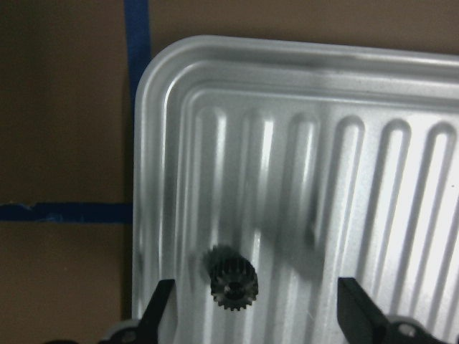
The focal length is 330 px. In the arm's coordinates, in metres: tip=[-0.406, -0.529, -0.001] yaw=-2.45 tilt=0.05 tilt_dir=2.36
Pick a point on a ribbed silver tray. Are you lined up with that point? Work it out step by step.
Ribbed silver tray: pixel (306, 157)
Where the gripper would land: (255, 292)
Gap right in the picture ~ 0.023 m
Gap up in the picture ~ 0.065 m
Picture right, in the arm's axes = (cos(yaw), sin(yaw)) = (cos(-2.45), sin(-2.45)) = (-0.770, -0.638)
Picture up, in the arm's axes = (-sin(yaw), cos(yaw)) = (0.638, -0.770)
Move = gap right * picture right + gap up * picture up = 0.023 * (-0.770, -0.638) + 0.065 * (0.638, -0.770) = (0.024, -0.065) m
New position = tip + move = (-0.406, -0.529) + (0.024, -0.065) = (-0.382, -0.594) m
Length of the move = sqrt(0.024**2 + (-0.065)**2) = 0.069 m
Lined up (within 0.02 m)? 0.069 >= 0.02, so no
